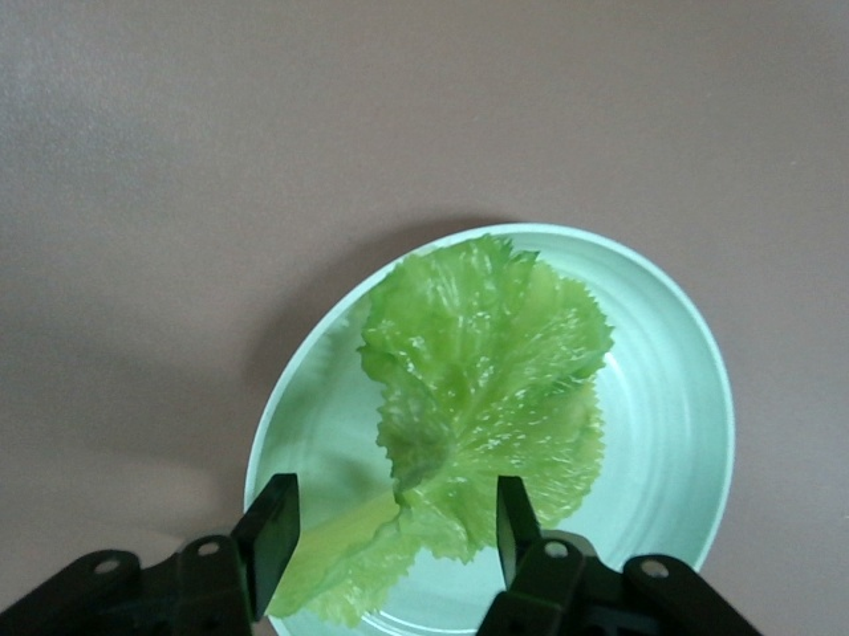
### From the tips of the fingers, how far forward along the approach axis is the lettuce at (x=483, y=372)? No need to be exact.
about 3 cm

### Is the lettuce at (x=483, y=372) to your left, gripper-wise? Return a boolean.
false

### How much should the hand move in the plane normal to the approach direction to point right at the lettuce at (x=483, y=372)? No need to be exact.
right 3 cm, up 4 cm

